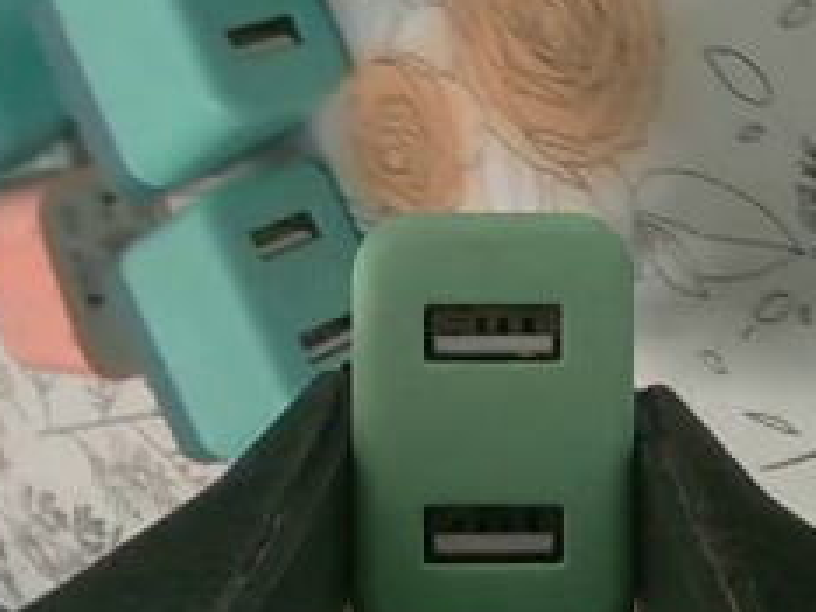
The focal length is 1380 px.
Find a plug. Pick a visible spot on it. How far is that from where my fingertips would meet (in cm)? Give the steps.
Where the fingertips would meet: pixel (498, 406), depth ≈ 14.9 cm
Plug: pixel (488, 319), depth ≈ 12.5 cm
Ahead = object depth − fingertip depth = 12.5 − 14.9 = -2.4 cm
Right of the fingertips ≈ -0.1 cm
Down from the fingertips ≈ -1.1 cm
Straight-line distance = √(ahead² + right² + down²) = √((-2.4)² + (-0.1)² + (-1.1)²) = 2.6 cm
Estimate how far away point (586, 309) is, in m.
0.124
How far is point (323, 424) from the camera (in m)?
0.125
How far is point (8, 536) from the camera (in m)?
0.441
